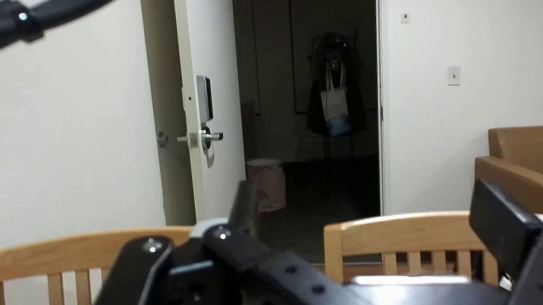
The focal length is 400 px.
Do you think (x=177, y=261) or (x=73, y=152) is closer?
(x=177, y=261)

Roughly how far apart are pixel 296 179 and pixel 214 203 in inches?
126.82

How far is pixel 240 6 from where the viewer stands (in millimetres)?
5356

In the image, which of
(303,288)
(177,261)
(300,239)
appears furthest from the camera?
(300,239)

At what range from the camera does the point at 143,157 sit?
1.467m

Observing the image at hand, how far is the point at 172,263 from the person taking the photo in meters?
0.108

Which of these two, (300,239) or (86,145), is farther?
(300,239)

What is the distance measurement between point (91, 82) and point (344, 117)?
315.0 centimetres

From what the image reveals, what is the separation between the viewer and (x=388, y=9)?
245.1cm

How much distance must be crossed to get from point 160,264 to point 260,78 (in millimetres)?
5468

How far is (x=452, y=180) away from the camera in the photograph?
8.437ft

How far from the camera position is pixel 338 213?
356.8cm

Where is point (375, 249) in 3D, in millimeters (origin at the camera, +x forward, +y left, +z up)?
(713, -191, -177)

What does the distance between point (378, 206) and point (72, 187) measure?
3006 mm

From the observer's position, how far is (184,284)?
0.113 m

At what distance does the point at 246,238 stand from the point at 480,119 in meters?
2.758

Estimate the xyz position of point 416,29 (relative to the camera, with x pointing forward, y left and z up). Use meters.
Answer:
(2.453, -0.911, 0.777)

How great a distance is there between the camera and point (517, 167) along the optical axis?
6.691 feet

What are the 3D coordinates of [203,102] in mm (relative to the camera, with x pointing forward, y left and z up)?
(1588, 270, 200)

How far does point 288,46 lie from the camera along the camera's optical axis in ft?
17.543

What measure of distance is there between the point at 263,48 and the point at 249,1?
0.637m

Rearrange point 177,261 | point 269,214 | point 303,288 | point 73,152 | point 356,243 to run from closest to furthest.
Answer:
point 303,288
point 177,261
point 356,243
point 73,152
point 269,214
